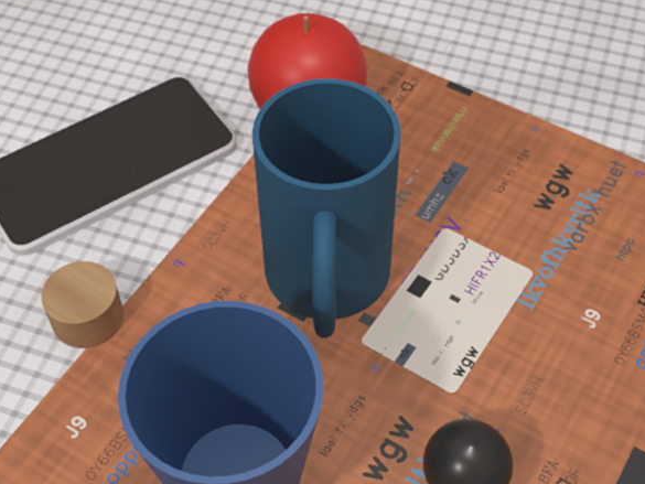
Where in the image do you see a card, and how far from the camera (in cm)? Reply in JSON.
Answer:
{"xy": [448, 310], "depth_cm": 54.0}

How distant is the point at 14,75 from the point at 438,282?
0.963 ft

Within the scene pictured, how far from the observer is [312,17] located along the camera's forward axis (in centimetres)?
58.3

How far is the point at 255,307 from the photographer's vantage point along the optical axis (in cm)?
43.9

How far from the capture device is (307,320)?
539mm

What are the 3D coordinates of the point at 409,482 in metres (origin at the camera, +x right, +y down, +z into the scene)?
(0.040, 0.110, 0.487)

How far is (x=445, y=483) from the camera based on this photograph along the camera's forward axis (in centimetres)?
45.5

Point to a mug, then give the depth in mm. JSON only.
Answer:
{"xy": [353, 212], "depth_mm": 470}

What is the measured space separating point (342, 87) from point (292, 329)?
0.124 metres

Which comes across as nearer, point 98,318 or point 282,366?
point 282,366

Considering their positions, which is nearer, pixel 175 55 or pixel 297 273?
pixel 297 273

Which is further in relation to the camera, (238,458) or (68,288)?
(68,288)

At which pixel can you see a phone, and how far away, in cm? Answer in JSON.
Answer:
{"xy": [101, 164], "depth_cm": 59.3}

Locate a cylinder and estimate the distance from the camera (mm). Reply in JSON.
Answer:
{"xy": [83, 304], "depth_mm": 517}

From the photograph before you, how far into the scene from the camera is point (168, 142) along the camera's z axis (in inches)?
23.70

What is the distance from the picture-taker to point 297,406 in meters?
0.458

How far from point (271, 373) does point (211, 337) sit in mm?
32

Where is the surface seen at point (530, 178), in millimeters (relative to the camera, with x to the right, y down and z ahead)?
(116, -36, 592)

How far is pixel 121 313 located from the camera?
0.536 metres

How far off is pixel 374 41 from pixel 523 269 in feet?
0.624

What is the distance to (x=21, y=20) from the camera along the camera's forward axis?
676 millimetres
